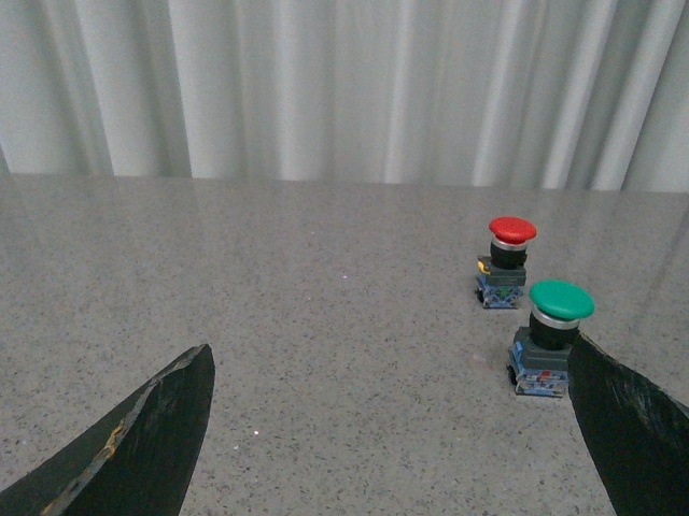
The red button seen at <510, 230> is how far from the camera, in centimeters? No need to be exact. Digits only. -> 35
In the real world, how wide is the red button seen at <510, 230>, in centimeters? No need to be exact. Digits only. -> 4
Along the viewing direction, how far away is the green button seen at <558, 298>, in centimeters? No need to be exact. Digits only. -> 26
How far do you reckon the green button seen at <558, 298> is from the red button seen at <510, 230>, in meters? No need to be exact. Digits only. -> 0.10
